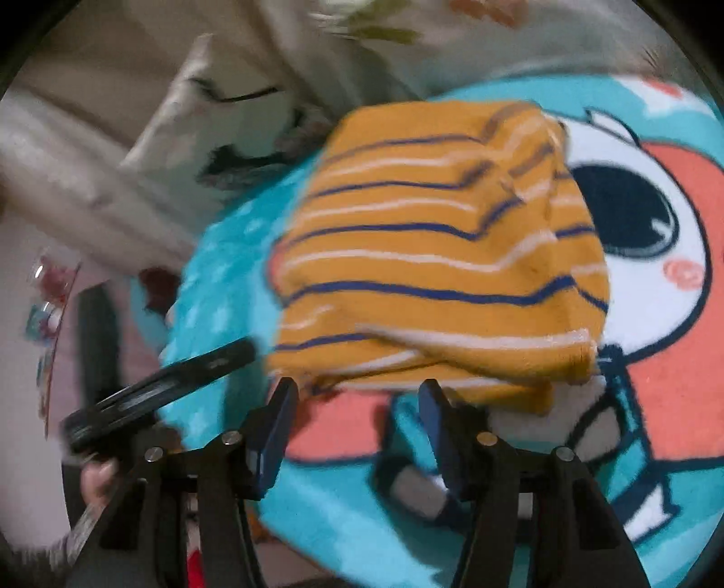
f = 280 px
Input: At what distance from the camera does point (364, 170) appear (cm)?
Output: 18.8cm
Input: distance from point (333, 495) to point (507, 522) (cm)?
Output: 16.6cm
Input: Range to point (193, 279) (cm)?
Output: 54.2cm
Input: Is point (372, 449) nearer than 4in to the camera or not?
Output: no
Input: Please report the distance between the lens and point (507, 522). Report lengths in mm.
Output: 41mm
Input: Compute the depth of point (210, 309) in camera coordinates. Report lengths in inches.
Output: 16.7in
